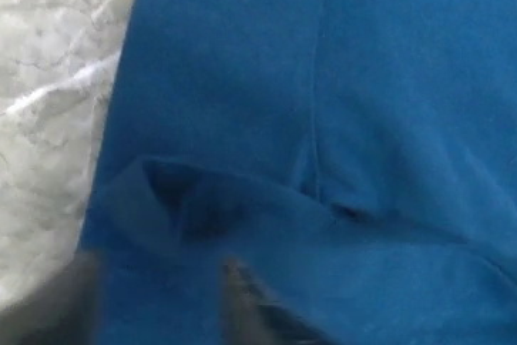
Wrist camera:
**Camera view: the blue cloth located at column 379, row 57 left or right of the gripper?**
Hmm, right.

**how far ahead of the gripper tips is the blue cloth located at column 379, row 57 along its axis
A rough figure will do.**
3 inches forward.

